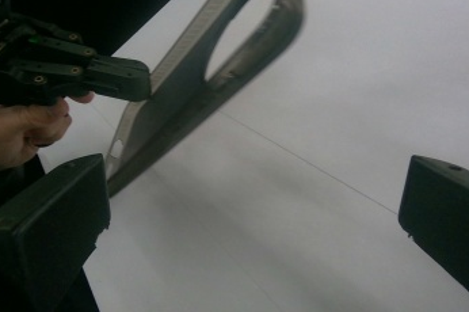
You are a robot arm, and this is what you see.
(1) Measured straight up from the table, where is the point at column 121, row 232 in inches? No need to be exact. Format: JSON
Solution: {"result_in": 0}
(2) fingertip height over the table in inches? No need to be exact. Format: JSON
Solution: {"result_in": 5}
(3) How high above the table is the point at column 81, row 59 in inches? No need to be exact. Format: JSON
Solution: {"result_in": 5}
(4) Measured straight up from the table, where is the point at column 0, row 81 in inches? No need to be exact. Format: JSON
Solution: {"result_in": 6}
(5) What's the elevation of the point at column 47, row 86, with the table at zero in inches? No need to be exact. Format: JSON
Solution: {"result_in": 5}
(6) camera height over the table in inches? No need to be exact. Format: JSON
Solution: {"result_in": 8}
